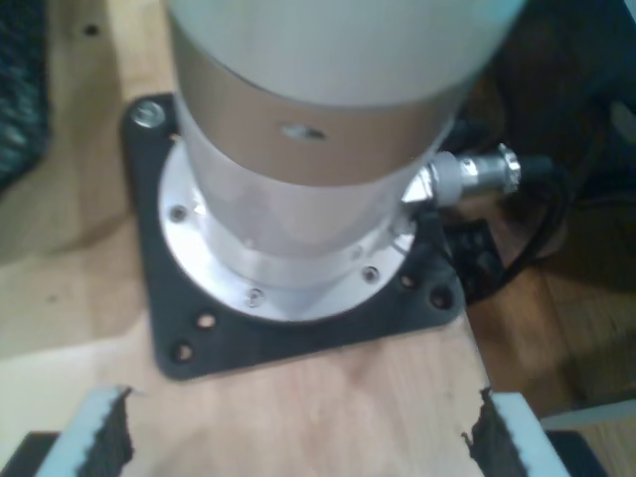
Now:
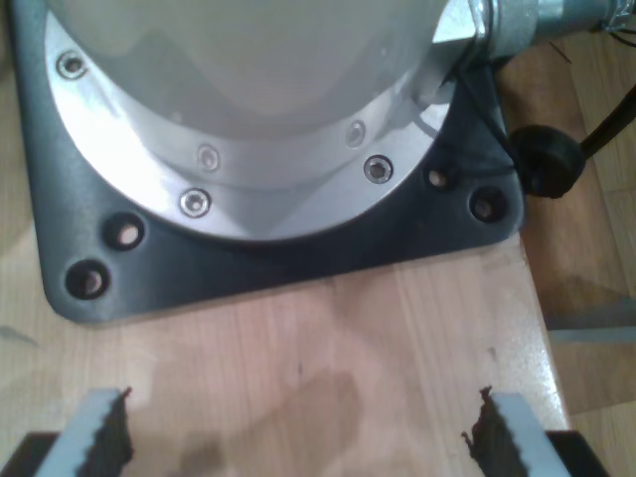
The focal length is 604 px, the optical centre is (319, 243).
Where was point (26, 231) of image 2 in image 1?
[137, 319]
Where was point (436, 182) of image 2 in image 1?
[407, 283]
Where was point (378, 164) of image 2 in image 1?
[370, 272]
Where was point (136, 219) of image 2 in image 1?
[213, 310]
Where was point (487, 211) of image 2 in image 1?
[440, 302]
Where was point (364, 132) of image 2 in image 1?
[361, 252]
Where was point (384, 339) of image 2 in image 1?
[376, 389]
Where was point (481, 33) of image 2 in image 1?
[430, 196]
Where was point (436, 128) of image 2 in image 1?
[405, 249]
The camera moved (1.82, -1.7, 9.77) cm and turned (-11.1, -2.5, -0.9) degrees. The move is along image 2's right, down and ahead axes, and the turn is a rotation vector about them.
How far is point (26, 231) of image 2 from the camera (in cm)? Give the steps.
Match in image 1: (137, 319)
Lens distortion: small
Without the rotation = (137, 319) rotated by (11.1, 2.5, 0.9) degrees = (166, 199)
Parallax in x = 166 − 26 = 140 px
Pixels from centre = 166 − 319 = -153 px
Depth = (focal length × move right − pixels from centre × move ahead) ÷ parallax = (604 × 1.82 − (-153) × 9.77) ÷ 140 = (1099.28 − (-1494.81)) ÷ 140 = 2594.09 ÷ 140 = 18.5 cm
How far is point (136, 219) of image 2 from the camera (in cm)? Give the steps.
Match in image 1: (213, 310)
Lens distortion: small
Without the rotation = (213, 310) rotated by (11.1, 2.5, 0.9) degrees = (240, 191)
Parallax in x = 240 − 136 = 104 px
Pixels from centre = 240 − 319 = -79 px
Depth = (focal length × move right − pixels from centre × move ahead) ÷ parallax = (604 × 1.82 − (-79) × 9.77) ÷ 104 = (1099.28 − (-771.83)) ÷ 104 = 1871.11 ÷ 104 = 18.0 cm
